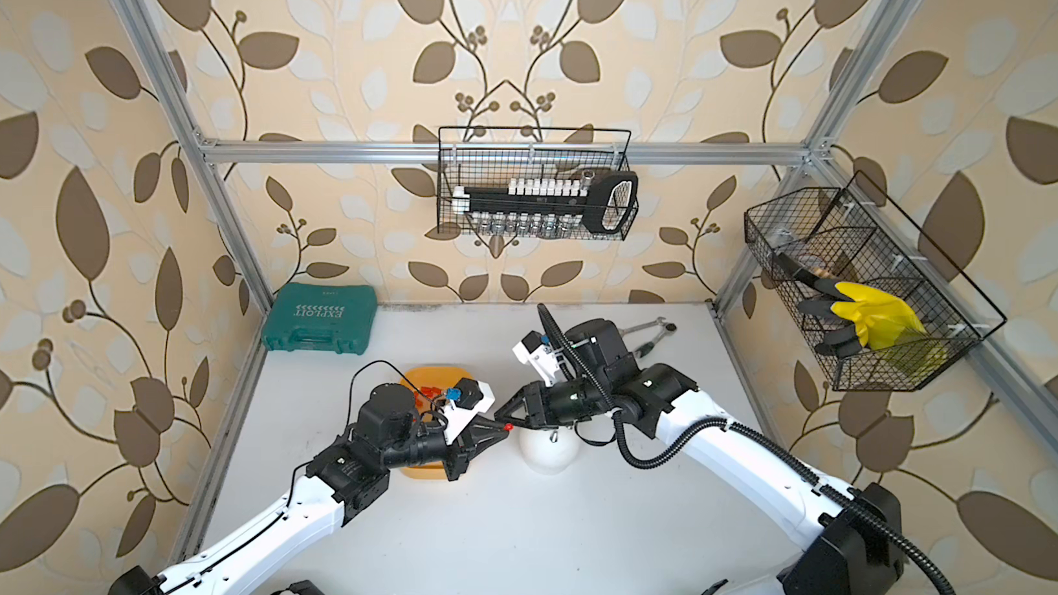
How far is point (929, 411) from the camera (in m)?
0.718
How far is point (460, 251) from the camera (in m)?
1.143
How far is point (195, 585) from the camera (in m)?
0.430
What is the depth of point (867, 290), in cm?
67.9
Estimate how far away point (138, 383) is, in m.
0.790
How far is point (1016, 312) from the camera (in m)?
0.599
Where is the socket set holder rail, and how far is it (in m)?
(606, 200), 0.850 m
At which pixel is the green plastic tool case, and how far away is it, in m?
(342, 319), 1.134 m
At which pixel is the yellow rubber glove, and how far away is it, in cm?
(880, 319), 69.9 cm
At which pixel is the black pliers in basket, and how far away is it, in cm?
(840, 345), 65.2 cm
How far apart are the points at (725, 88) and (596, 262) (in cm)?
43.1
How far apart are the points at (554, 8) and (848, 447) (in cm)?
91.6
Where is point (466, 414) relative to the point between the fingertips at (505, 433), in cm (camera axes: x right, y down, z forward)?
-5.8, -4.0, -8.9
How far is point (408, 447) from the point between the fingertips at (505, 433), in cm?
15.8
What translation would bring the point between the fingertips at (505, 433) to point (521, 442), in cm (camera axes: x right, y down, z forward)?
4.7, 5.3, 20.8
